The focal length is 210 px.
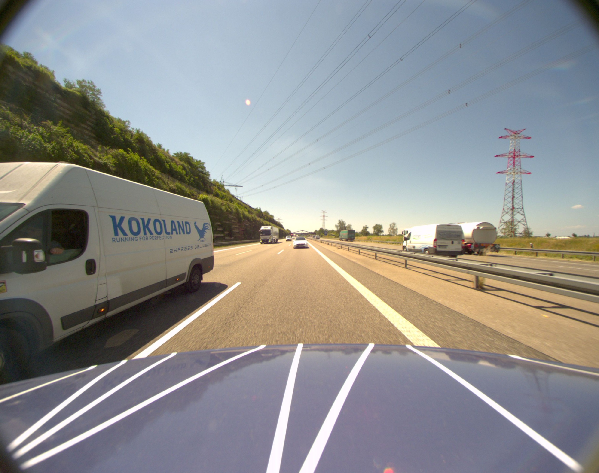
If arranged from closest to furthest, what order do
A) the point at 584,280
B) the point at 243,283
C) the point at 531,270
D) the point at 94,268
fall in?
the point at 94,268 → the point at 243,283 → the point at 584,280 → the point at 531,270

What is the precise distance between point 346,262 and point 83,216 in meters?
11.3

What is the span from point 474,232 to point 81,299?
50.1 feet

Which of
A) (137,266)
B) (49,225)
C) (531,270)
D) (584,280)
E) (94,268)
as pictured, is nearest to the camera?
(49,225)

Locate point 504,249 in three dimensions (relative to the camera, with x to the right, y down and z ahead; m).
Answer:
(11.27, 0.57, 11.62)

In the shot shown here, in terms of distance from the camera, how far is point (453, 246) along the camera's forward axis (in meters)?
12.5

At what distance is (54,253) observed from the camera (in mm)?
2796

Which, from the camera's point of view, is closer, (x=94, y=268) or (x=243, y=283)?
(x=94, y=268)

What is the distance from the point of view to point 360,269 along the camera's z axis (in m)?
9.99

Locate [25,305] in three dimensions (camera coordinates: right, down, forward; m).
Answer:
(-3.03, 0.74, 2.31)

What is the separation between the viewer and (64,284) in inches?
106

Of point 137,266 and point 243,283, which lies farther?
point 243,283

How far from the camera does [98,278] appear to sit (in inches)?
123

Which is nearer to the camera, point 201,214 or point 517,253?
point 201,214

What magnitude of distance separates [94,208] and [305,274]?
704 centimetres

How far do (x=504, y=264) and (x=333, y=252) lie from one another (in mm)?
11727

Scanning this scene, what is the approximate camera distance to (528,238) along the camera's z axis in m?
26.6

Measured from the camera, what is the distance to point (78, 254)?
3054 millimetres

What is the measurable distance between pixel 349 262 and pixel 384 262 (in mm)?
2082

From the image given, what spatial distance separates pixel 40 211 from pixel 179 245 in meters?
2.55

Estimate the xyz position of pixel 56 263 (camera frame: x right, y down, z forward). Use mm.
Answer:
(-2816, 289, 2425)

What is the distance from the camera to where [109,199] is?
351 cm

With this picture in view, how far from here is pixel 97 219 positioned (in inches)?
126
